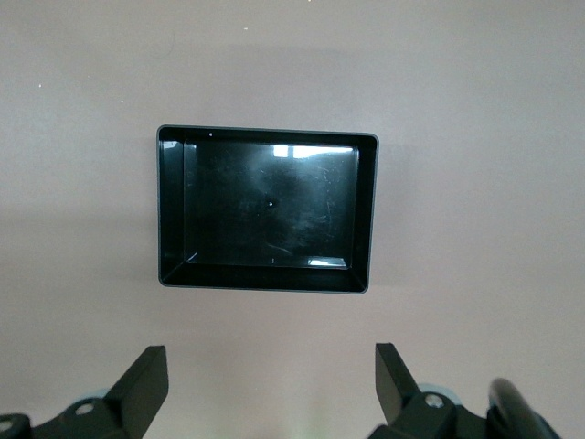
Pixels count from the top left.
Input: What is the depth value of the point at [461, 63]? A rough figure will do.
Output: 59cm
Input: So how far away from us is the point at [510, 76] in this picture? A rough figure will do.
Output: 59cm
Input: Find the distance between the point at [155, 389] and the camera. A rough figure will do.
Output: 14cm
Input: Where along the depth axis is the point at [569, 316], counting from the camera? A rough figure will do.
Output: 65cm
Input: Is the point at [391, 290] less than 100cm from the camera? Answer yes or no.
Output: yes
